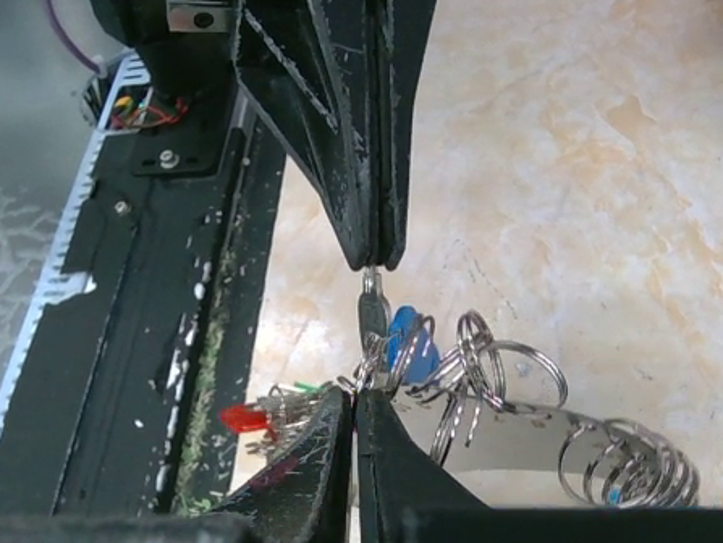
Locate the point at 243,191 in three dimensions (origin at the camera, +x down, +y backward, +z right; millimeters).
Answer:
(-60, -488, -89)

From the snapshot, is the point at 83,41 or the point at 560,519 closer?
the point at 560,519

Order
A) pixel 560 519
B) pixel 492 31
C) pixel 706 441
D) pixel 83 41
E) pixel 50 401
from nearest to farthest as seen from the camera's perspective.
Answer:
pixel 560 519
pixel 706 441
pixel 50 401
pixel 492 31
pixel 83 41

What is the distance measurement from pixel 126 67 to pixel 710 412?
0.53 m

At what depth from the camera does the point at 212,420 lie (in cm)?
39.0

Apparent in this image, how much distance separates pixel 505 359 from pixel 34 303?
0.32 metres

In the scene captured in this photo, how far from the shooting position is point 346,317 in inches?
15.52

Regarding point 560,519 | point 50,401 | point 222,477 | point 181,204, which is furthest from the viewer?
point 181,204

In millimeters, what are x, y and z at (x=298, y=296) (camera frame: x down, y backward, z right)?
(17, -410, -40)

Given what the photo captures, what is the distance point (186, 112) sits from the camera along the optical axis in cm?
51.1

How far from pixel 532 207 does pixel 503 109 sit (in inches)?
3.57

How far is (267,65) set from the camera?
0.653 ft

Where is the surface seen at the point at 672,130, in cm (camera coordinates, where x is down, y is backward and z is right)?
(-9.4, -42.3, 20.7)

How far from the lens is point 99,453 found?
0.37 metres

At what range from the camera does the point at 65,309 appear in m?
0.43

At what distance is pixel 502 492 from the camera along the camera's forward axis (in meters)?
0.32

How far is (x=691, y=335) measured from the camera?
0.35 meters

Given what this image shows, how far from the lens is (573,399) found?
1.115ft

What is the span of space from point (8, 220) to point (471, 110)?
1.174 ft

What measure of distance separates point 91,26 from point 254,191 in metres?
0.27

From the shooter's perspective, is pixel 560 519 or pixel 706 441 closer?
pixel 560 519

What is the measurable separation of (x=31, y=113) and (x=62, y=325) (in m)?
0.23

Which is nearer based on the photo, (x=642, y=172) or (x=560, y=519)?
(x=560, y=519)
